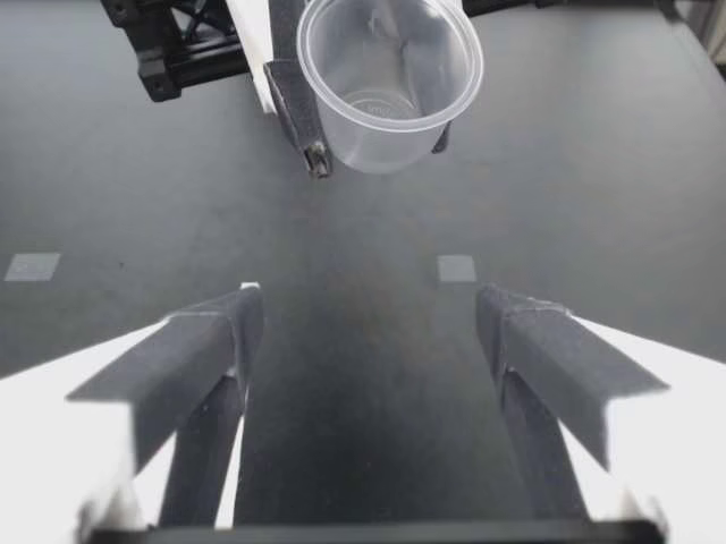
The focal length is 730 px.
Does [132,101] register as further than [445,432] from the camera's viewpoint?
Yes

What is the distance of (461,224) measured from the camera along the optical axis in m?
0.38

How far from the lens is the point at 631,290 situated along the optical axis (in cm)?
35.1

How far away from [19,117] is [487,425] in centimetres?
33.2

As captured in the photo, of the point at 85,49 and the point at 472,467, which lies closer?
the point at 472,467

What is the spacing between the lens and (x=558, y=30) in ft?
1.71

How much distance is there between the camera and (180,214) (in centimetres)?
38.0

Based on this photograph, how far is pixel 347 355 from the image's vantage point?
0.32 meters

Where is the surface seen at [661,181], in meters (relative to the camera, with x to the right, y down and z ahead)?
(0.155, -0.049, 0.406)

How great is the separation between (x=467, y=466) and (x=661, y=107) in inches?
11.25

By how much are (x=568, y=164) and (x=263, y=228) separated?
178 millimetres

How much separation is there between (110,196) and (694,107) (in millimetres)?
357

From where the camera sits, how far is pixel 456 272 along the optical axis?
0.36 metres

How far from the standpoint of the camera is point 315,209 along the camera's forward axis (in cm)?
38.5

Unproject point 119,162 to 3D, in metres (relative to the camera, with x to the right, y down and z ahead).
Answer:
(-0.150, -0.060, 0.407)

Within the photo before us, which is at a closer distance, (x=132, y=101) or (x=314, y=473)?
(x=314, y=473)

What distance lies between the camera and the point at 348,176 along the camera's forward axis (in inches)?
15.90

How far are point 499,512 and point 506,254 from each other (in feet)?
0.45

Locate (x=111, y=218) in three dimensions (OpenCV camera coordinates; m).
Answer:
(-0.143, -0.026, 0.377)

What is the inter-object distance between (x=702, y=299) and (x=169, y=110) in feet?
1.05

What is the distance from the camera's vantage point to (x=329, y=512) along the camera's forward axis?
275 millimetres
